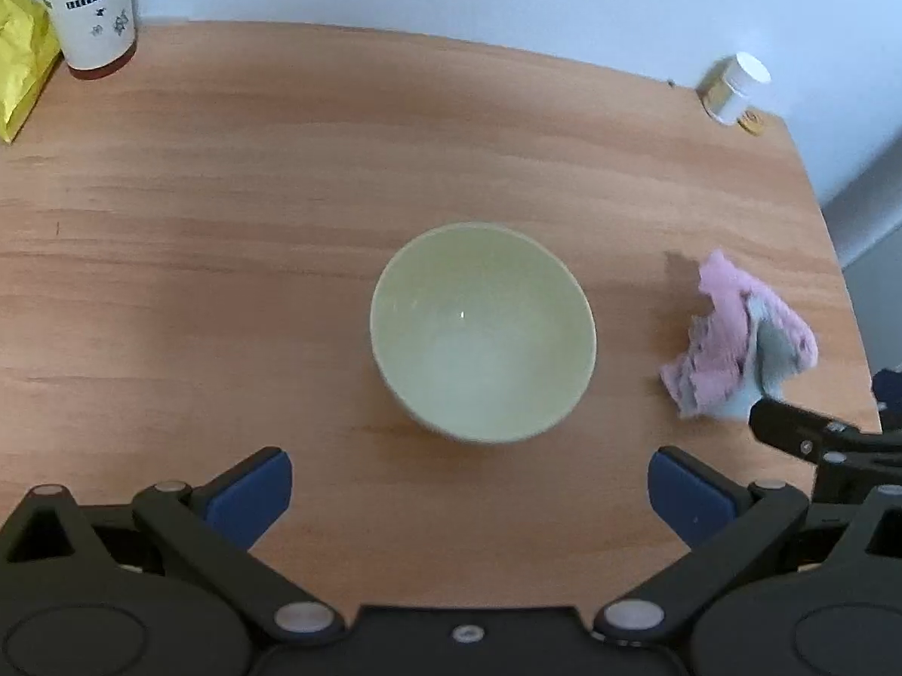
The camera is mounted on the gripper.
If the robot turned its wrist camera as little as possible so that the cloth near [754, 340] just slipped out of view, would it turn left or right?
left
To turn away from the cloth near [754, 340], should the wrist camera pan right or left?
left
